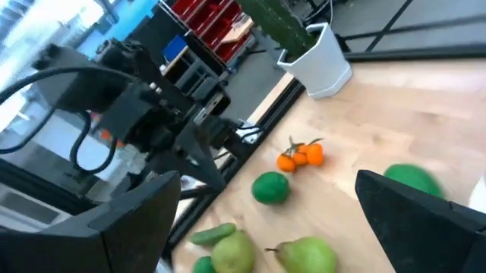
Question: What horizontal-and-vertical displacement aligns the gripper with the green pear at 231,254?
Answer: Left: 1.3 inches and down: 11.7 inches.

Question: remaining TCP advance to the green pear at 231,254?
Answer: 9.6 inches.

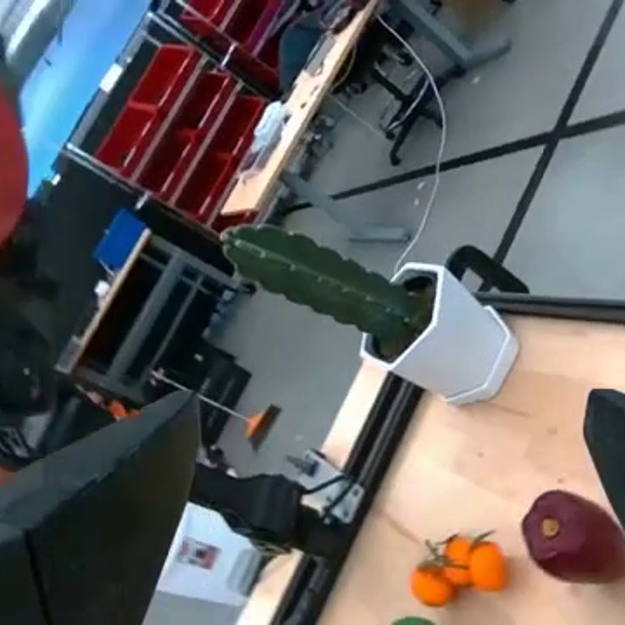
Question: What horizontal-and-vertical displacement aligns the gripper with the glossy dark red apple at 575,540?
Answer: Right: 6.6 inches and down: 9.8 inches.

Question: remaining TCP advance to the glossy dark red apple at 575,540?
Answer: 9.3 inches.

